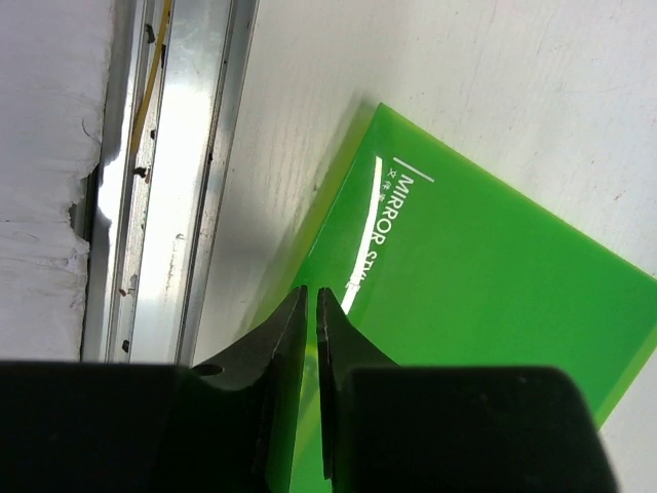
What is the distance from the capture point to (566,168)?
0.651 ft

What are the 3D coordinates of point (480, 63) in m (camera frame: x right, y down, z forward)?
(0.065, -0.081, 0.170)

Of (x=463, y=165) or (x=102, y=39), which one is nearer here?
(x=102, y=39)

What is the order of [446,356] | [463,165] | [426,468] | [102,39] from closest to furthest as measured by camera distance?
[426,468]
[102,39]
[463,165]
[446,356]

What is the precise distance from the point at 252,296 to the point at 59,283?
72mm

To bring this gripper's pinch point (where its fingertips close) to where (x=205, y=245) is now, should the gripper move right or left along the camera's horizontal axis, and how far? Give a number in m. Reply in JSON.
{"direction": "left", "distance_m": 0.044}

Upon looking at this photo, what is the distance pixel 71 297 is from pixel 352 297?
11.2 centimetres

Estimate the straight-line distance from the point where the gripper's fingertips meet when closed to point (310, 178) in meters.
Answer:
0.050

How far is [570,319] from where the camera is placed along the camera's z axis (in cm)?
22.8

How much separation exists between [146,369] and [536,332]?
0.764ft

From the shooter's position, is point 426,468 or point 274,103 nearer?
point 426,468

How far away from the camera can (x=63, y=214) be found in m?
0.141

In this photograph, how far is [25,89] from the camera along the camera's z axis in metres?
0.128

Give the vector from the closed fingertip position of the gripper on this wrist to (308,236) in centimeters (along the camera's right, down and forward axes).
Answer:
(-0.2, -2.3, 2.3)

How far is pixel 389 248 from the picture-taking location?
0.179m

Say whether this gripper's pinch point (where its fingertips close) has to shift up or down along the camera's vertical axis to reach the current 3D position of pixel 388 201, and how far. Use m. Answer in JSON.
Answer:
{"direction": "up", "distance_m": 0.038}

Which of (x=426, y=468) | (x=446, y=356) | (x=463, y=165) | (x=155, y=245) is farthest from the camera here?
(x=446, y=356)

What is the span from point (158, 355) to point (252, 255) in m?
0.060

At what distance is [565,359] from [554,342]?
0.018 meters

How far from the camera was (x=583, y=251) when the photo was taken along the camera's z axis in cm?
21.4

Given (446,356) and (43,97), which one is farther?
(446,356)

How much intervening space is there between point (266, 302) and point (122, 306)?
5.8cm

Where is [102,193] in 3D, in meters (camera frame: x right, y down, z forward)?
(-0.083, -0.022, 0.147)

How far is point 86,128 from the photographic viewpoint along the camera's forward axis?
13.6 cm

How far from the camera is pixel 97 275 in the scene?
15.7 cm

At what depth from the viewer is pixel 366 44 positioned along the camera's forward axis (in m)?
0.155

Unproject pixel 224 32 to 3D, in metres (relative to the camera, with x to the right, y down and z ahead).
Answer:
(-0.038, -0.079, 0.144)
